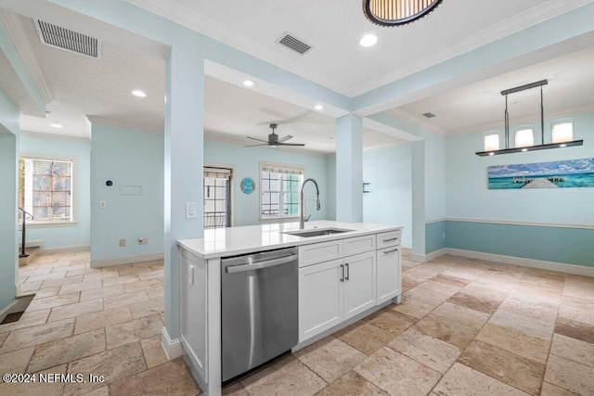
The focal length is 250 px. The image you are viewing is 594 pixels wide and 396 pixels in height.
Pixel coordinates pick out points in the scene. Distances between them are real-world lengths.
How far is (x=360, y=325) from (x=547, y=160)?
187 inches

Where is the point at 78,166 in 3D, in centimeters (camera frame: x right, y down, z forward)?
(-535, -77, 609)

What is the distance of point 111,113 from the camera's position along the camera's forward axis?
14.2ft

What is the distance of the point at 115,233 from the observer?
4.80 metres

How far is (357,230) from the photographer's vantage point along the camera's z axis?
2.61 m

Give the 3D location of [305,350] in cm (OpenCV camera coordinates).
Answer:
(7, 128, 210)

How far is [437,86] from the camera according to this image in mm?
2717

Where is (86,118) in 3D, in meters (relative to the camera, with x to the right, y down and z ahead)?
(-3.82, -1.45, 4.52)

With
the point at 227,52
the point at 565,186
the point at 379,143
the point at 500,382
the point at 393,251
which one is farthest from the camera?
the point at 379,143

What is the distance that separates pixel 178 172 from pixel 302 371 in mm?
1795

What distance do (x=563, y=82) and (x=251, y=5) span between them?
157 inches

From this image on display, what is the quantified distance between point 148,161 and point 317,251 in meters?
4.60

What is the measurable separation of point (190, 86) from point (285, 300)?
1.90 m

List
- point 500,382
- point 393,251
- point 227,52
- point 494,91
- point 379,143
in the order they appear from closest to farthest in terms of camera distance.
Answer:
point 500,382, point 227,52, point 393,251, point 494,91, point 379,143

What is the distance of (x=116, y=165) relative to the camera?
481 centimetres

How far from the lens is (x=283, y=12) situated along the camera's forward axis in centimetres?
204

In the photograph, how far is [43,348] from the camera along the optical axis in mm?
2137

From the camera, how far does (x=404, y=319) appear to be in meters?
2.65

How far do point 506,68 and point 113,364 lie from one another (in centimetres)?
423

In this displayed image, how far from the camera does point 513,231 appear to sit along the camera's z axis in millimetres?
4852

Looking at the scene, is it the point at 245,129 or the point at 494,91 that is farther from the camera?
the point at 245,129

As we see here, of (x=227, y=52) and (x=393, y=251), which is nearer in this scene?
(x=227, y=52)

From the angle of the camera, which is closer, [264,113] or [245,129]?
[264,113]
